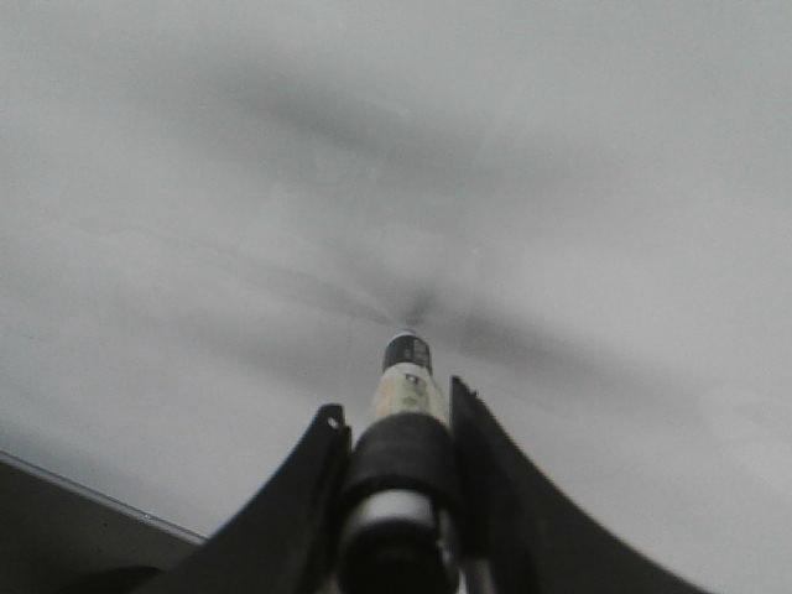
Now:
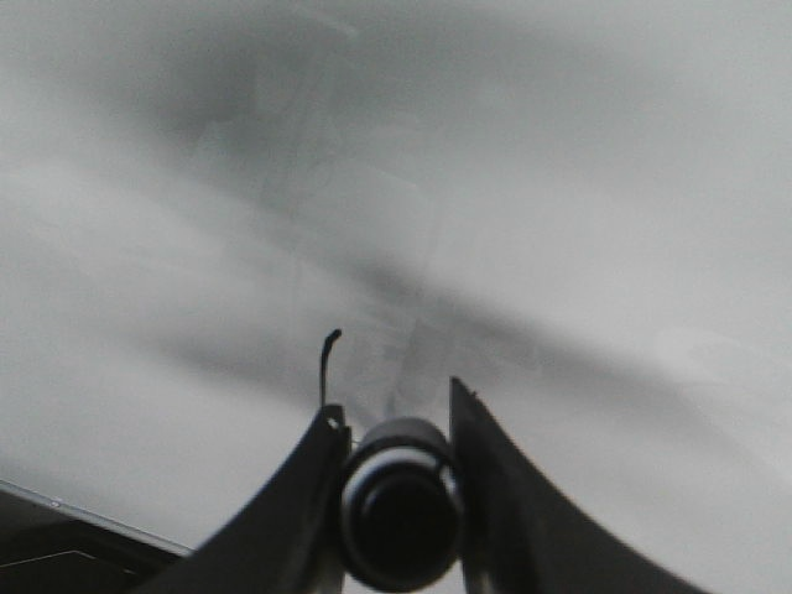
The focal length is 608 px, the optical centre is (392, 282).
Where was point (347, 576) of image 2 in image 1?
on the gripper
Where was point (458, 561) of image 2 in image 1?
on the gripper
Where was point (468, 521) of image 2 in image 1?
on the gripper
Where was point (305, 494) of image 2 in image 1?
on the gripper
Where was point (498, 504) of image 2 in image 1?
on the gripper
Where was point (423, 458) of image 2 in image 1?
on the gripper
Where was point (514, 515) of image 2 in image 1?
on the gripper
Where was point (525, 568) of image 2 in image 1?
on the gripper
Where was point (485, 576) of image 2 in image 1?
on the gripper
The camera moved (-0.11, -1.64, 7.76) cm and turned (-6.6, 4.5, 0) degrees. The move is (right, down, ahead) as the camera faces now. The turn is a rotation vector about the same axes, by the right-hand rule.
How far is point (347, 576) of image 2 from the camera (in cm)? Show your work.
In image 1: it moves with the camera, so can't triangulate
Estimated depth ≈ 6.4 cm
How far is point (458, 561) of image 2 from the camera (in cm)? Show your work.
In image 1: it moves with the camera, so can't triangulate
Estimated depth ≈ 6.7 cm
